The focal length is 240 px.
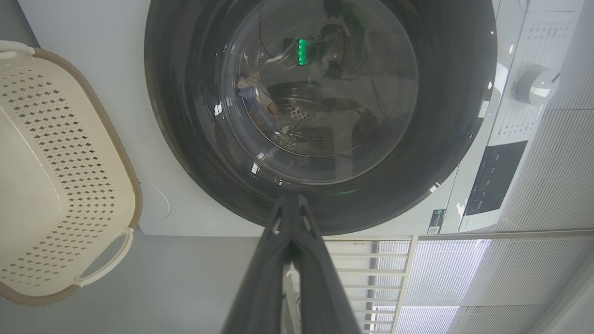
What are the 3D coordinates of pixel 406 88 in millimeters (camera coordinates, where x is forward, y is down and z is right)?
(349, -114, 162)

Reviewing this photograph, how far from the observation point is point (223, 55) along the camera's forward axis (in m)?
0.35

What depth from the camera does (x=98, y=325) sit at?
0.45 meters

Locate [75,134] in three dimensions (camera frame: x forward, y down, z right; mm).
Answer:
(374, -54, -357)

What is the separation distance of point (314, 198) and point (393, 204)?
134 mm

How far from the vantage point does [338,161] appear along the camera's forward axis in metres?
0.42

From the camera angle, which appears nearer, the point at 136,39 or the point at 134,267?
the point at 136,39

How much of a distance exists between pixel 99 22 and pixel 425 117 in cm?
50.1

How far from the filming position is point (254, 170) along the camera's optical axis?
1.381ft

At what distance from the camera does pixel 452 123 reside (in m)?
0.33

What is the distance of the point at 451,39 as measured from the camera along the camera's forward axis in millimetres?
288

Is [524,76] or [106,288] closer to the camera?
[524,76]

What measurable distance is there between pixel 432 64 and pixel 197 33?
1.035ft

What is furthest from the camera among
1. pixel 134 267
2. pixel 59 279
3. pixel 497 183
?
pixel 134 267

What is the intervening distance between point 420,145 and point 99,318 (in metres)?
0.69

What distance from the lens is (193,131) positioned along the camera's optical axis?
1.229ft

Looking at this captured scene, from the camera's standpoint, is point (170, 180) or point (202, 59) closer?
point (202, 59)

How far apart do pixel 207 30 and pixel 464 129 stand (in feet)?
1.23

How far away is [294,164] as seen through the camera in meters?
0.43

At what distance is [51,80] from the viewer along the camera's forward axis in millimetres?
322

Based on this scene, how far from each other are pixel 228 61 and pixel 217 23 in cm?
5.4

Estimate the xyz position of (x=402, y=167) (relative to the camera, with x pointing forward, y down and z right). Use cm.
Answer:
(37.9, 0.3, 17.1)

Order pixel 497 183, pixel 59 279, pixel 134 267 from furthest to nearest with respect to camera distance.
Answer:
pixel 134 267 → pixel 497 183 → pixel 59 279
